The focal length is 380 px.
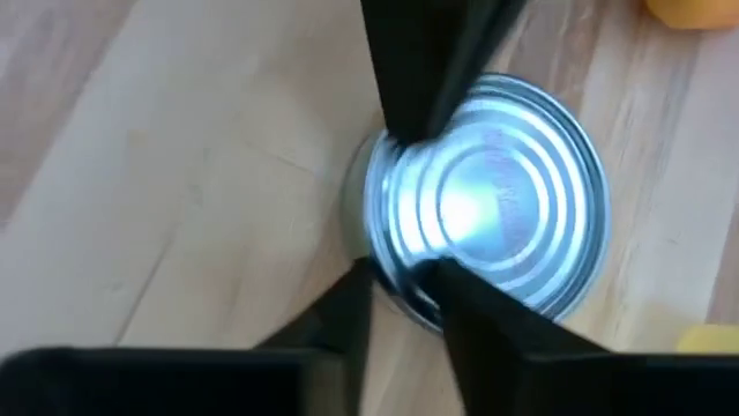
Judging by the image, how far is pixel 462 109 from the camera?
10.6 cm

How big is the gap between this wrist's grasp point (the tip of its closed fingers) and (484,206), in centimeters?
2.9

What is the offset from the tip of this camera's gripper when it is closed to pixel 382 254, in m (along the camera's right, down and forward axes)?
(-0.007, -0.007, -0.013)

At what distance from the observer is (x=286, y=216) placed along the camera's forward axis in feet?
0.363

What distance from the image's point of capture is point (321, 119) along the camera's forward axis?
113mm

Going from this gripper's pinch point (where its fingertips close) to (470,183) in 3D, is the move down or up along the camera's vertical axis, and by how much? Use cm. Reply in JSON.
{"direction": "up", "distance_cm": 2.6}

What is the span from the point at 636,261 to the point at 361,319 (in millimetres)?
116

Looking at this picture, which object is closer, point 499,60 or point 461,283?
point 461,283

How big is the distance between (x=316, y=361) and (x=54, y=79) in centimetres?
10.8

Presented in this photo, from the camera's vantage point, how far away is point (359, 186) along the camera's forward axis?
0.113 metres

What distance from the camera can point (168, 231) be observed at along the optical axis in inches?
4.12

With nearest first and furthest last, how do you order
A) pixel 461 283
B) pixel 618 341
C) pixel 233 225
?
pixel 461 283 < pixel 233 225 < pixel 618 341

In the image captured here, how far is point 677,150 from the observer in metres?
0.140

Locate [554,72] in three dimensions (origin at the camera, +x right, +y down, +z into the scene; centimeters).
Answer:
(6.4, -4.8, 12.9)

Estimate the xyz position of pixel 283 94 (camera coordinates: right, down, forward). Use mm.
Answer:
(-26, -34, 110)

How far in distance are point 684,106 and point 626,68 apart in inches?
1.14

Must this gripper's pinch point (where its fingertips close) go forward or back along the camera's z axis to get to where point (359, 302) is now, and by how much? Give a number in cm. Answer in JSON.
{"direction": "back", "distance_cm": 3.1}

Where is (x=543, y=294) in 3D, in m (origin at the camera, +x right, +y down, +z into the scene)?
(0.050, 0.024, 0.107)

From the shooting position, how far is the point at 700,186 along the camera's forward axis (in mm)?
143

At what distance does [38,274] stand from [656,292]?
0.650 feet

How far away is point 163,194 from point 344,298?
0.205 feet

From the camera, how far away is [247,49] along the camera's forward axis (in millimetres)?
108

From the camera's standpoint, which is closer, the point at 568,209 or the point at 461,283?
the point at 461,283

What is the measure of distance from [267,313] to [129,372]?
0.077m

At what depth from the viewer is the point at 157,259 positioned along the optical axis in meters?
0.104

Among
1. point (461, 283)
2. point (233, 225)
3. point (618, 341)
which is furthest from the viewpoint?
point (618, 341)

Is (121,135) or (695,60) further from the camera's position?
(695,60)
